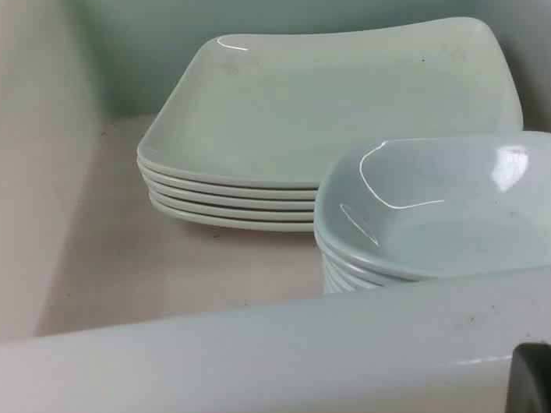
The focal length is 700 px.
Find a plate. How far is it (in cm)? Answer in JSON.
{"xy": [281, 97], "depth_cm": 50.6}
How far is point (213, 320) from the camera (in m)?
0.154
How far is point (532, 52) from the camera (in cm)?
50.5
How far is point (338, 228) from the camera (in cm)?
28.7
